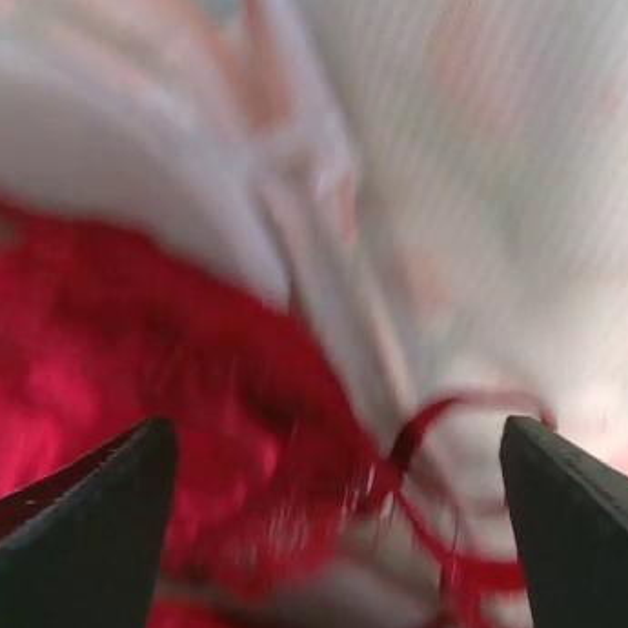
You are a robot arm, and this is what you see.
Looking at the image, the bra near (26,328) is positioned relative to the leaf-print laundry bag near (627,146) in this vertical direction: down.
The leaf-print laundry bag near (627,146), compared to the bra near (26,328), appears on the right side in the image.
